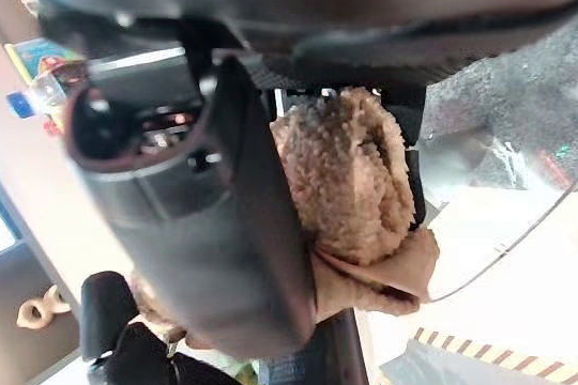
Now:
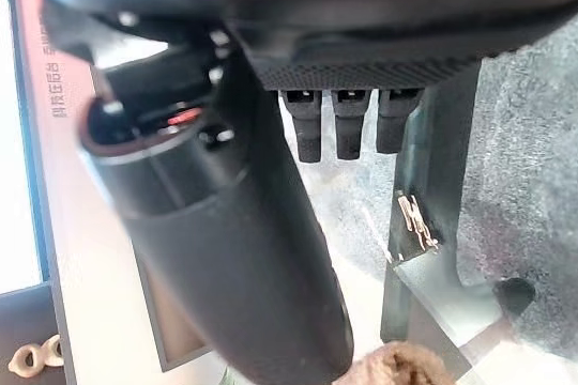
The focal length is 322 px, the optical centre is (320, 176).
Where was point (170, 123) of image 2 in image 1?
moved
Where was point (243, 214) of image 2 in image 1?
on the gripper
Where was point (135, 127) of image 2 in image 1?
on the gripper
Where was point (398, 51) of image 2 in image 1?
on the gripper
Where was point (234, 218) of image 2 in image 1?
on the gripper
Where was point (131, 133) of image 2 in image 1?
on the gripper
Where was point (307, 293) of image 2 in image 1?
on the gripper
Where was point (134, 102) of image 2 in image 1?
on the gripper
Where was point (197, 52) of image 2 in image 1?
on the gripper
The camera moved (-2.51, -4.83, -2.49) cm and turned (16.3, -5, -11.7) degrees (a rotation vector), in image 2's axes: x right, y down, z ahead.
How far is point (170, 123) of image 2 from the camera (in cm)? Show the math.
Match in image 1: it moved, so can't triangulate
Depth by eye ≈ 5.9 cm
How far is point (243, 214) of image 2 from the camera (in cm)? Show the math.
Match in image 1: it moves with the camera, so can't triangulate
Depth by eye ≈ 6.9 cm
